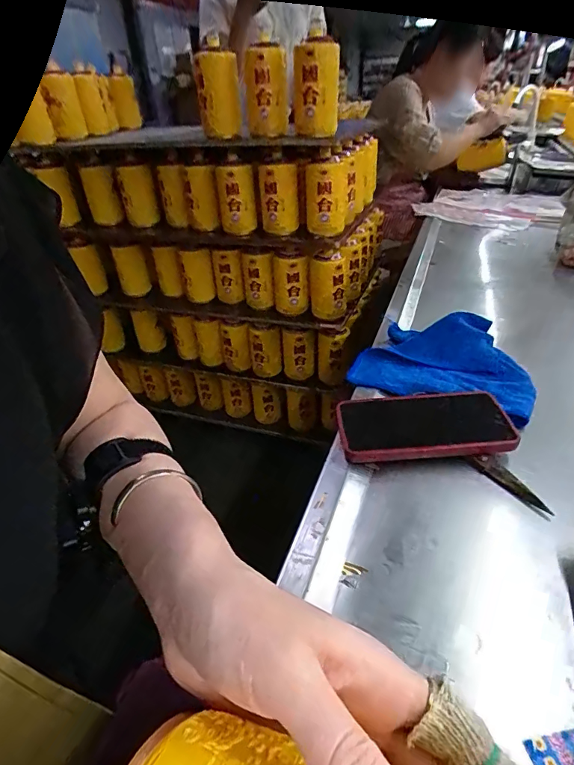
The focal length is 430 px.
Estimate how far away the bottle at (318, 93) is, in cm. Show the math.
Edge pixels: (317, 35), (314, 138)
Physical size across the line of sight ~ 19.3 cm
Size in the image = sqrt((317 - 314)**2 + (138 - 35)**2) = 103 px
Depth = focal length * physical size / size in the image = 430 * 19.3 / 103 = 80.6 cm
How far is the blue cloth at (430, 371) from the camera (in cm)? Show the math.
Edge pixels: (356, 357), (534, 404)
Physical size across the line of sight ~ 22.8 cm
Size in the image = sqrt((534 - 356)**2 + (404 - 357)**2) = 184 px
Depth = focal length * physical size / size in the image = 430 * 22.8 / 184 = 53.3 cm
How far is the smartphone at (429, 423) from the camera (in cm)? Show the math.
Edge pixels: (338, 434), (511, 423)
Physical size across the line of sight ~ 17.7 cm
Size in the image = sqrt((511 - 338)**2 + (434 - 423)**2) = 173 px
Depth = focal length * physical size / size in the image = 430 * 17.7 / 173 = 44.0 cm
